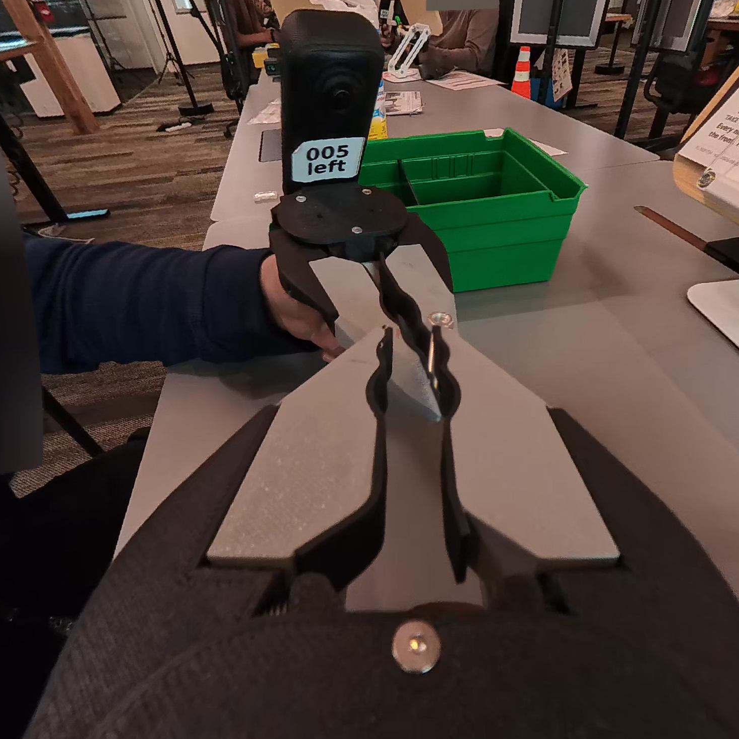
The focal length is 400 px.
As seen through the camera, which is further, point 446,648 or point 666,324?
point 666,324

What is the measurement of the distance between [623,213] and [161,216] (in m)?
2.85

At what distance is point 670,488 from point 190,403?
35.5 cm

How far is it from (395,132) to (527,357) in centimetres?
76.9

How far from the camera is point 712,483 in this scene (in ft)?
0.77

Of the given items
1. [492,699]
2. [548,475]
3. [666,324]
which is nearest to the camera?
[492,699]

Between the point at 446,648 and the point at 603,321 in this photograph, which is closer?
the point at 446,648

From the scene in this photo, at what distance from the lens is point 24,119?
517.6 centimetres

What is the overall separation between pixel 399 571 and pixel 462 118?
102.8 centimetres

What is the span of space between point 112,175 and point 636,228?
13.126ft

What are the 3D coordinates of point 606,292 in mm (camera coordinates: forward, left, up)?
(390, -247, 79)

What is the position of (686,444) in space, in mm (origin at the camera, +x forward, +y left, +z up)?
(256, -222, -52)

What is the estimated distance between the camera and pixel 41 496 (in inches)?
19.97

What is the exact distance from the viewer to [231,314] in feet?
1.08

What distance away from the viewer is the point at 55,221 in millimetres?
2767

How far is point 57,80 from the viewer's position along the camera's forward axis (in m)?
4.21

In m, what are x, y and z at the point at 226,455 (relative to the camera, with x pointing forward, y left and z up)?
(0.086, 0.028, -0.017)

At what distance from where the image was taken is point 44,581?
0.37 metres

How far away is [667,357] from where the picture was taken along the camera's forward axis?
315 mm

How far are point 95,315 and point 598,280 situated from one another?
47.7 centimetres

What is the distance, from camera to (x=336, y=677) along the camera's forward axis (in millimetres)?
48

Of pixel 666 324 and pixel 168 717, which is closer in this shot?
pixel 168 717

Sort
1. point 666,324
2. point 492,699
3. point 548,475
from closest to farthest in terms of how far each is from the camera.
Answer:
1. point 492,699
2. point 548,475
3. point 666,324
